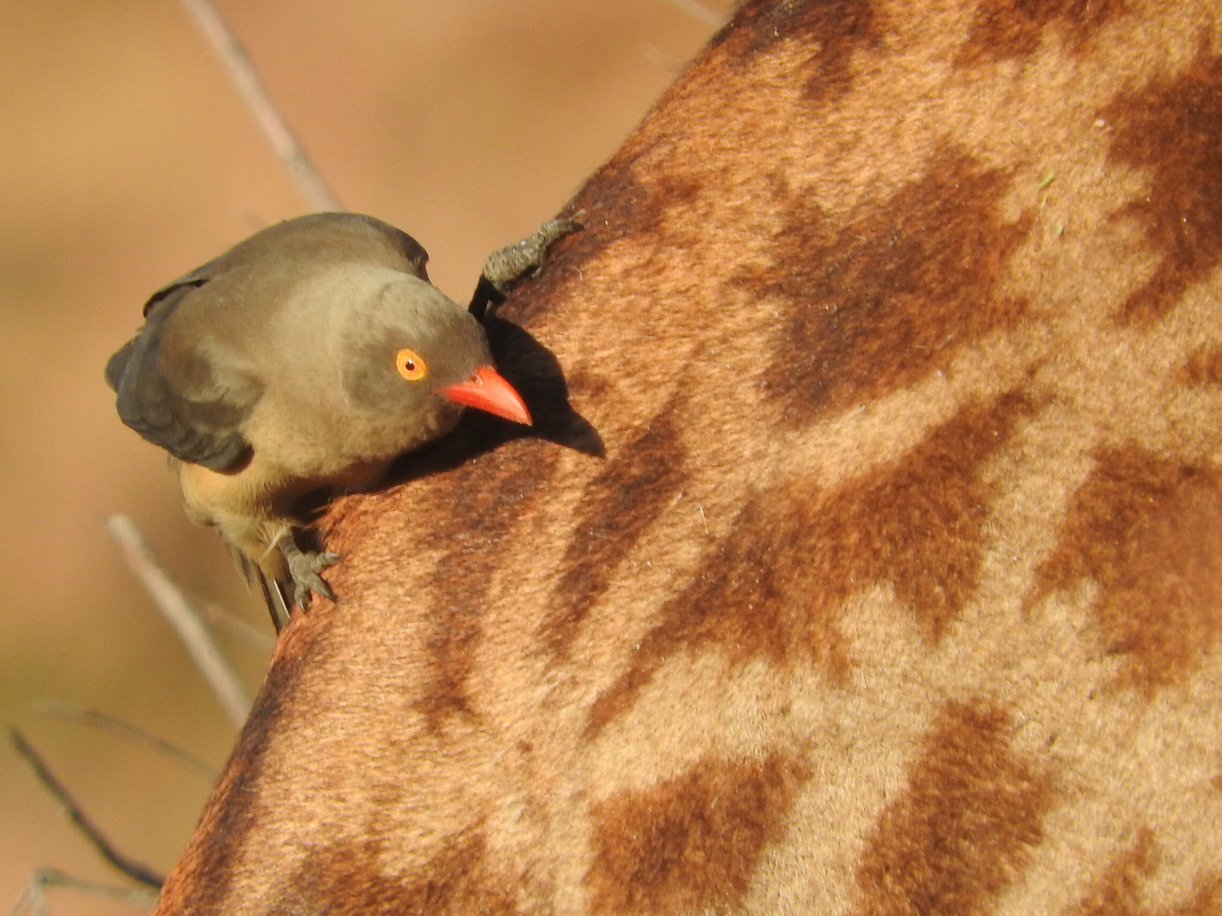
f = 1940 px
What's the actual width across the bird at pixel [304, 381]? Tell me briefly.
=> Best guess: 2.3 inches.
